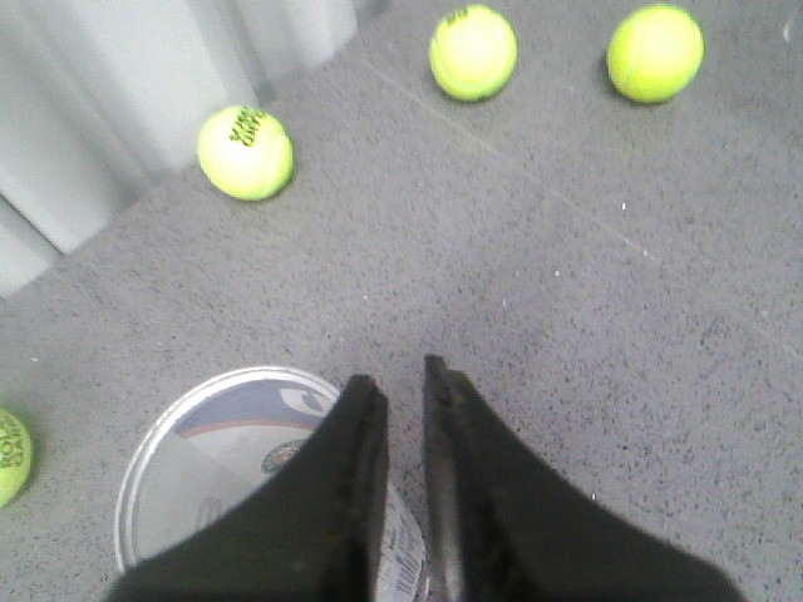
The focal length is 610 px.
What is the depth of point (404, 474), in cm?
37.5
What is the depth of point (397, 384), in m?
0.404
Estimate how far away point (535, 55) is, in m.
0.531
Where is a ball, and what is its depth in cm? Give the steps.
Pixel: (472, 47)
Endpoints: (429, 53), (516, 53)
Apparent span = 516 - 429 = 87 px
Real span: about 6.7 cm
Depth = focal length * real span / apparent span = 610 * 6.7 / 87 = 47.0 cm
